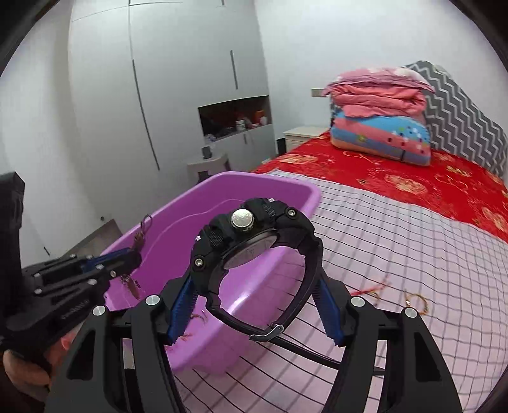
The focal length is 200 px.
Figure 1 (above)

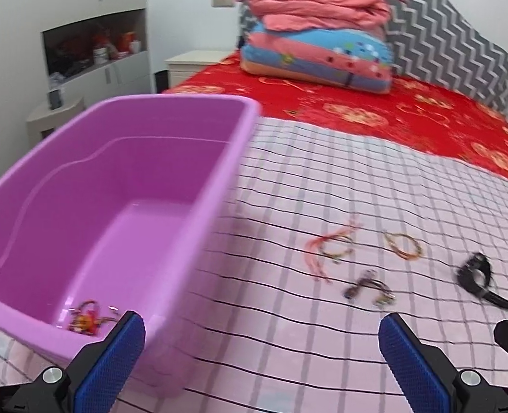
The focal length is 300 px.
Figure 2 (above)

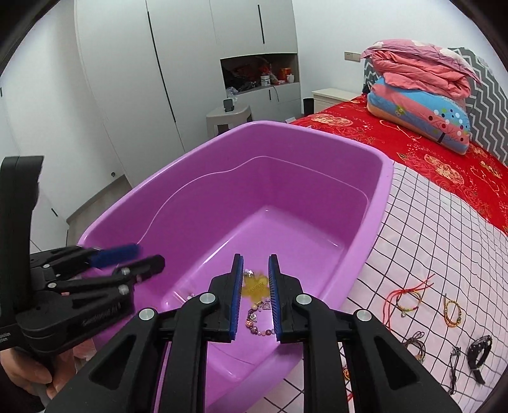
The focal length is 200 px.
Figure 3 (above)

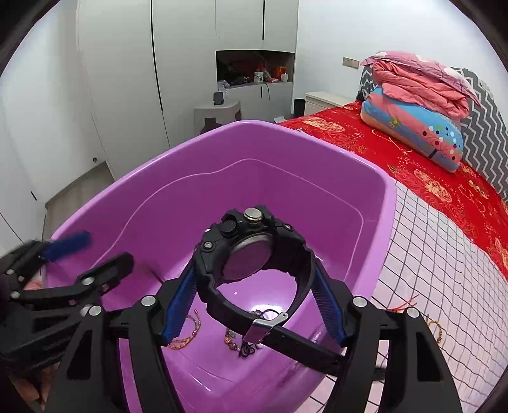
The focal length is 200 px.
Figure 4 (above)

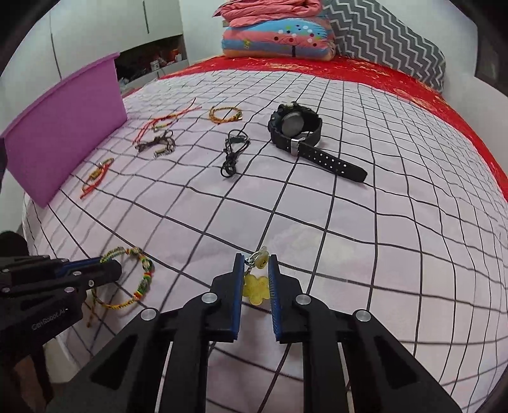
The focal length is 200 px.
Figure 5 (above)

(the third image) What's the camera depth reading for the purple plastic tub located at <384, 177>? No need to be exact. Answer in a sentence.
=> The depth is 171 millimeters.
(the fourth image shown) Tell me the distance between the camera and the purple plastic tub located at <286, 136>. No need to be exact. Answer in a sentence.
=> I'd estimate 262 millimeters.
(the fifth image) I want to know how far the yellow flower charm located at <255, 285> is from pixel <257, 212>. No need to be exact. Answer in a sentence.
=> That's roughly 73 millimeters.
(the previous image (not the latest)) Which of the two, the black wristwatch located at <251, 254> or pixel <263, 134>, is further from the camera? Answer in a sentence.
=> That's pixel <263, 134>.
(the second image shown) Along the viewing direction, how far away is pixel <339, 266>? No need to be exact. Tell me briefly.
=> Roughly 402 millimeters from the viewpoint.
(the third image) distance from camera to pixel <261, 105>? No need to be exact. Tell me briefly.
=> Somewhere near 1731 millimeters.
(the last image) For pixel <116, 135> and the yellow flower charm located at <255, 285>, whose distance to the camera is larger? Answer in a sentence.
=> Pixel <116, 135> is deeper.
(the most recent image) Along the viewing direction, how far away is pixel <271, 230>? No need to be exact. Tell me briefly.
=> Around 157 millimeters.
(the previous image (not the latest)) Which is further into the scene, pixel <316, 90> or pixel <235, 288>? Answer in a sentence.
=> It would be pixel <316, 90>.
